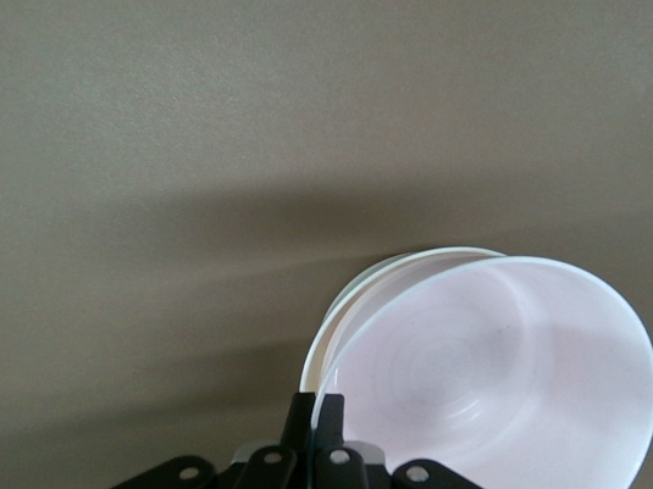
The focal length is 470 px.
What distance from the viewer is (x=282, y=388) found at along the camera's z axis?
0.227 m

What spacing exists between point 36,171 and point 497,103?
200 millimetres

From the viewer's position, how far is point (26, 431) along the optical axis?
216mm

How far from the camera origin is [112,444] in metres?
0.222

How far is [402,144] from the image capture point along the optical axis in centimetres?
21.1

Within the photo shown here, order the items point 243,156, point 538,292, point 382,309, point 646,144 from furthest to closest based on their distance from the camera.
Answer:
point 646,144 → point 243,156 → point 538,292 → point 382,309

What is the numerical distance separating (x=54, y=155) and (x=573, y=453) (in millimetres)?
234

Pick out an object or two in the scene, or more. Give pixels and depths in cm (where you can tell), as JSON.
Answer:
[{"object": "off-white plastic bowl", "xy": [363, 290]}, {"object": "pale pink plastic bowl", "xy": [502, 398], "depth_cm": 20.4}]

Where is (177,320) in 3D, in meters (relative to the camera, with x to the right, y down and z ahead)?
(-0.066, 0.034, 0.214)

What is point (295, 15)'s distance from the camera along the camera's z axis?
0.641ft

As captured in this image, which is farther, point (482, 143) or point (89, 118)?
point (482, 143)

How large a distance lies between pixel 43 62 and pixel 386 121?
14.0 centimetres

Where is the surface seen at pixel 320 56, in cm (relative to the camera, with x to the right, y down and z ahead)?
(-0.2, -8.0, 20.0)

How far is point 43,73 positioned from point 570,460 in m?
0.252

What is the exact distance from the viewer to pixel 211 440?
0.228 meters

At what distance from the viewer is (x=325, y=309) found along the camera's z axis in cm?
22.3

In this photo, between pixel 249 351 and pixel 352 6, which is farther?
pixel 249 351

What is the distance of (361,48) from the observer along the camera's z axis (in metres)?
0.201
